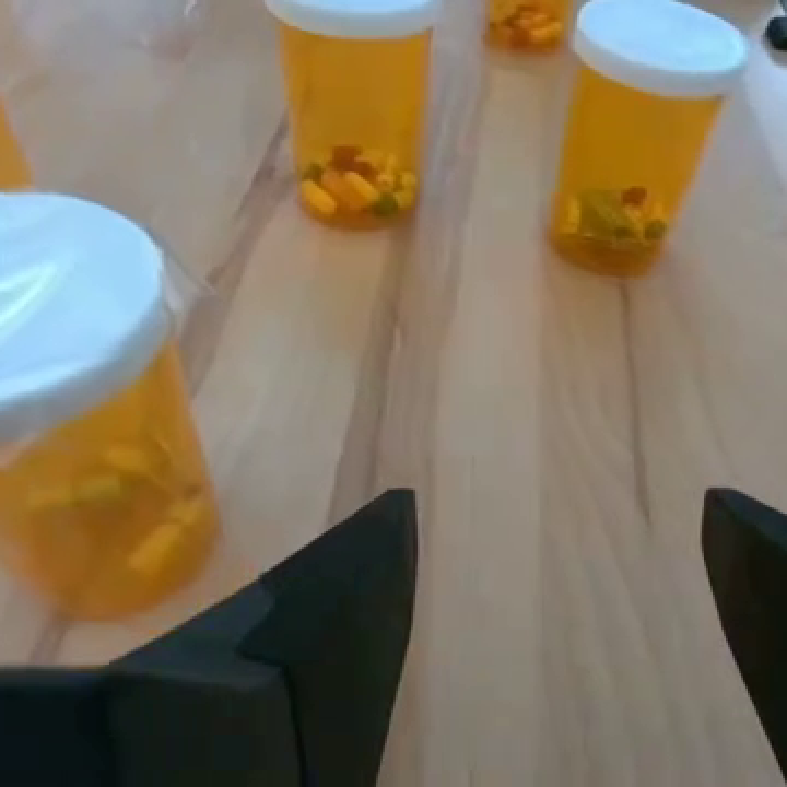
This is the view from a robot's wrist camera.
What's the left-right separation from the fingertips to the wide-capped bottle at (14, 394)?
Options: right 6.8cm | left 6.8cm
left 6.8cm
